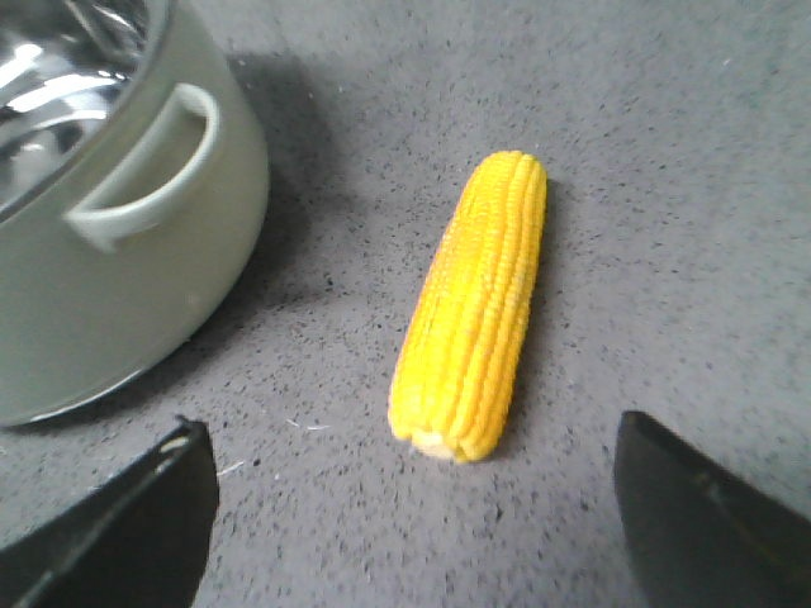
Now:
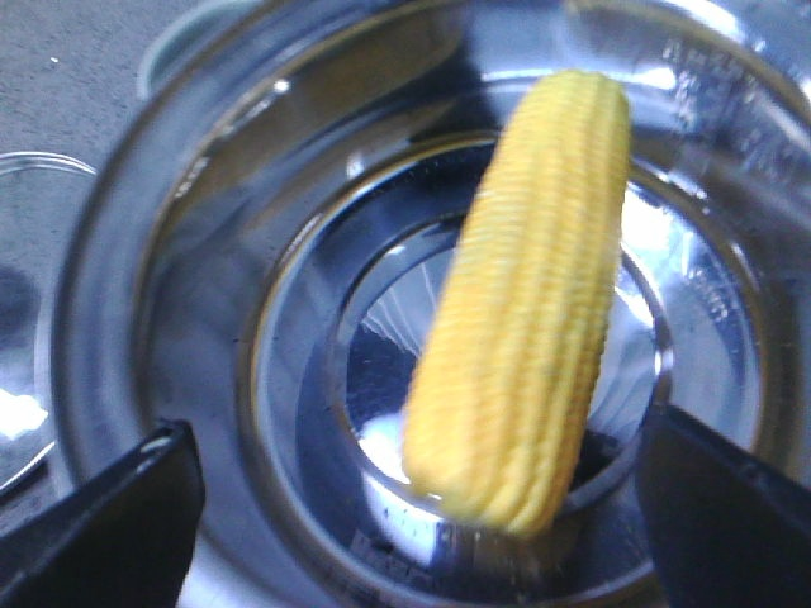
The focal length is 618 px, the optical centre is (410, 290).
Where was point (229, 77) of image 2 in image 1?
out of view
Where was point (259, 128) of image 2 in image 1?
out of view
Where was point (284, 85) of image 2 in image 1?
out of view
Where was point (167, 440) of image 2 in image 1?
on the gripper
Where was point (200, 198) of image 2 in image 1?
out of view
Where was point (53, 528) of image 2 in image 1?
on the gripper
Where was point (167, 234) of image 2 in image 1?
out of view
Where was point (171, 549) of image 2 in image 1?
on the gripper
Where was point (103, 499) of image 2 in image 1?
on the gripper
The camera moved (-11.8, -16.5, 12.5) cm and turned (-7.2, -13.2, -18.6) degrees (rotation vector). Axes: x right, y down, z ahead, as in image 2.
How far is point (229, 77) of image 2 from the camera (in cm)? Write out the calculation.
Same point in image 1: out of view, so can't triangulate
Estimated depth ≈ 21.4 cm
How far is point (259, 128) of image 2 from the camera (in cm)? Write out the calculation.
Same point in image 1: out of view, so can't triangulate
Estimated depth ≈ 22.4 cm
